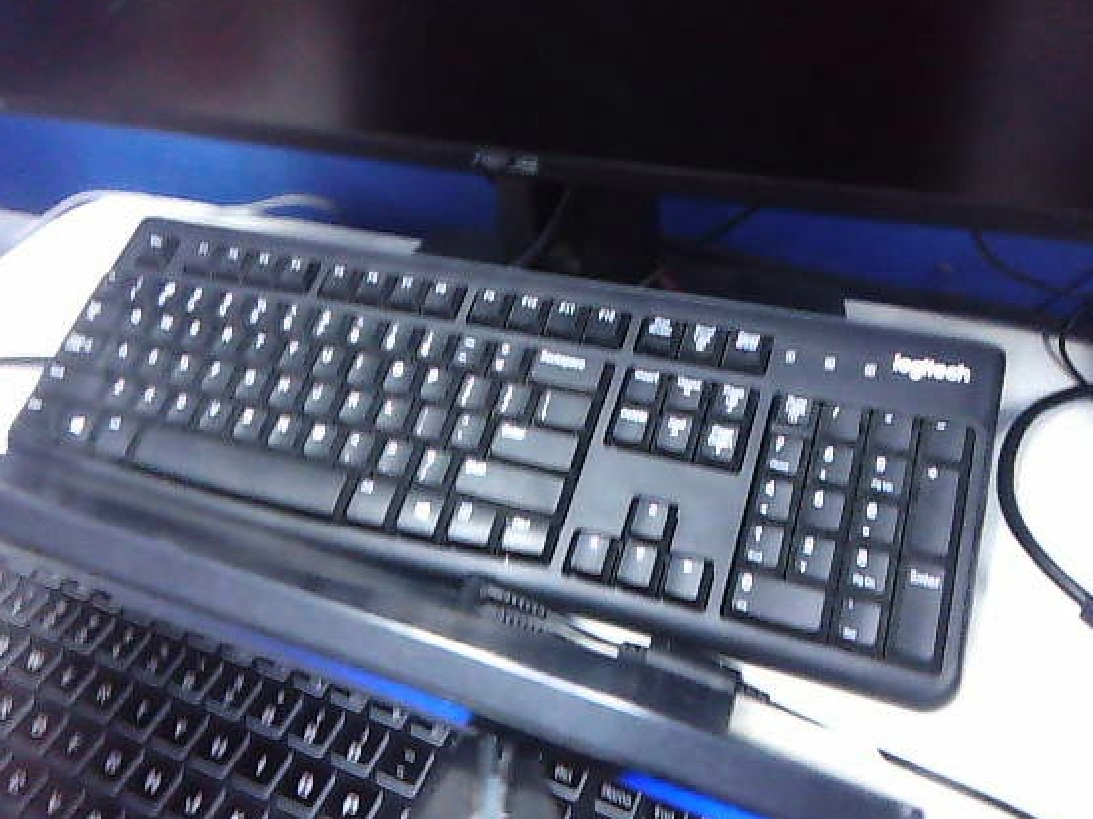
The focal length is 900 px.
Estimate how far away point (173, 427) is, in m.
0.425
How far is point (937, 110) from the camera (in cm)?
28.0
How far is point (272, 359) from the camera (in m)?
0.432
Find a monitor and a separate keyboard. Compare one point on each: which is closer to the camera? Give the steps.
Monitor: at (590, 24), depth ~ 30.2 cm
Separate keyboard: at (532, 443), depth ~ 38.4 cm
Depths: 30.2 < 38.4
Closer to the camera: monitor
